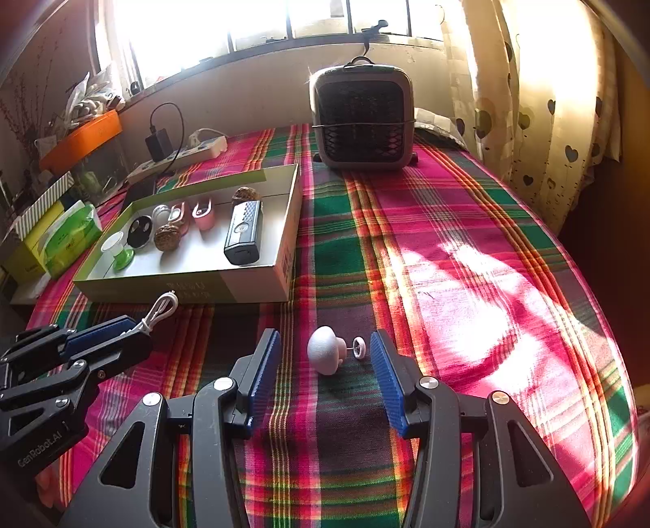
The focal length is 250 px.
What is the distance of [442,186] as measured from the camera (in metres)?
0.255

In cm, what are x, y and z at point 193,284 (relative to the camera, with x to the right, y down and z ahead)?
(-8.8, 0.8, 15.4)

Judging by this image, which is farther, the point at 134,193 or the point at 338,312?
the point at 134,193

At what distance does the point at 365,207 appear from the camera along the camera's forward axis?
23.3 cm

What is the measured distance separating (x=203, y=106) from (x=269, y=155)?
1.032ft

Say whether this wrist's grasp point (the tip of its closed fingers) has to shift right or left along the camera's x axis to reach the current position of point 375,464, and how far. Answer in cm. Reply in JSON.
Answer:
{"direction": "right", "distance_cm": 2.5}

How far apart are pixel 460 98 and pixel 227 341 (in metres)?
0.548

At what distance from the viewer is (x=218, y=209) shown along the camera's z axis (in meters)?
0.263

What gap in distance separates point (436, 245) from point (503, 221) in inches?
3.86

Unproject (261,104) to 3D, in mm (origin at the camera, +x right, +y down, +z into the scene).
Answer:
(-147, -397, 482)

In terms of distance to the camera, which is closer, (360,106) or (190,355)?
(190,355)

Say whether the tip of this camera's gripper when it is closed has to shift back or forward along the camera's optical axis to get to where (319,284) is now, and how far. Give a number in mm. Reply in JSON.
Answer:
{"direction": "forward", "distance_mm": 46}

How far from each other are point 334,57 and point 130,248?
21.42 inches

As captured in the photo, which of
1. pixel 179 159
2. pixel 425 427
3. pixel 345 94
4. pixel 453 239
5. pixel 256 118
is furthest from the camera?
pixel 256 118

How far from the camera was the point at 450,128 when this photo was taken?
0.338 m

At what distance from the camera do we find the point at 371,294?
0.540 feet

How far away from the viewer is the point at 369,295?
0.164 metres

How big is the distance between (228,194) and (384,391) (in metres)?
0.256

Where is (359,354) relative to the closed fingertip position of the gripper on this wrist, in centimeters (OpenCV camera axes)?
(1.9, 1.0, 0.6)

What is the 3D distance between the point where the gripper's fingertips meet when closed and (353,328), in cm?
2.7

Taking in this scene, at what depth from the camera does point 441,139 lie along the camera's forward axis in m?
0.358

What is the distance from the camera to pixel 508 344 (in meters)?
0.123

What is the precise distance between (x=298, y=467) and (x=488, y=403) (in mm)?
93

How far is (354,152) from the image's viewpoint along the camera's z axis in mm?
264

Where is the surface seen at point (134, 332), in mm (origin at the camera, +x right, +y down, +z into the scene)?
(-102, 33, 104)

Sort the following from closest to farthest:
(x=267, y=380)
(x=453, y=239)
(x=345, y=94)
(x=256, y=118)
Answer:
(x=267, y=380)
(x=453, y=239)
(x=345, y=94)
(x=256, y=118)

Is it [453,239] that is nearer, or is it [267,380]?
[267,380]
